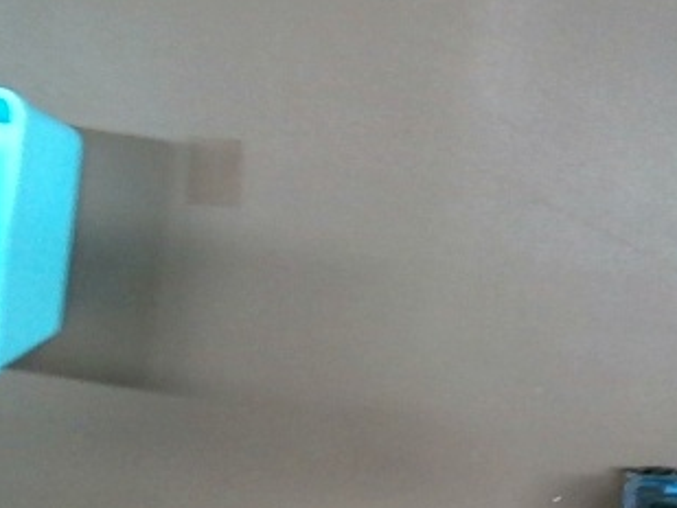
### What distance is the spot at (x=671, y=58) from the camera at, in metres? Number only.
0.357

### Camera-to-spot at (x=211, y=134) range, in metres? Number only.
0.380

### distance camera the spot at (x=524, y=47)
I need it in metres. Number only.
0.364

### is the spot at (x=31, y=342) closer than 0.2 metres to the camera
(yes/no)
no

### I'd like the distance from the camera to the spot at (x=634, y=478). I need it in metres. Number only.
0.358

### Work out how far the spot at (x=294, y=12) is from the camera's viewpoint. I need it in metres. Number only.
0.374

